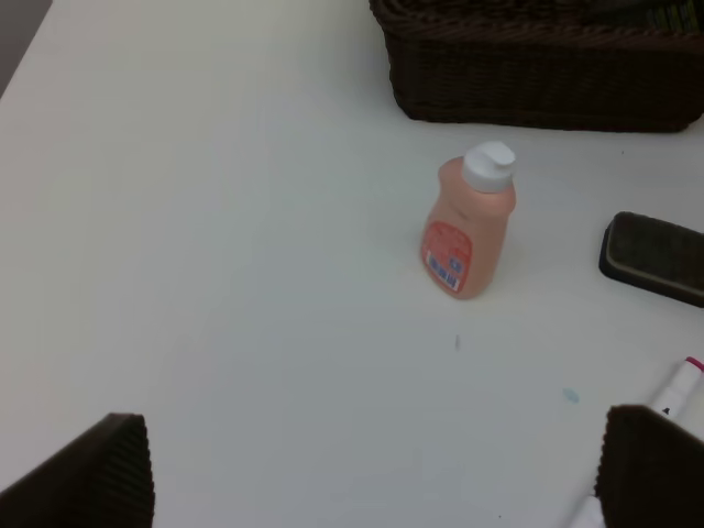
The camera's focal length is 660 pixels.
### How far does the eraser sit to either side of the jaws?
right: 19.6 cm

### Which way is the pink bottle, left or right of the gripper jaws?
right

### Robot, how far forward along the gripper's pointing direction is the eraser from your fingertips?
31.2 cm

### How much reach is still needed along the approach axis to get level with the pink bottle?
25.8 cm

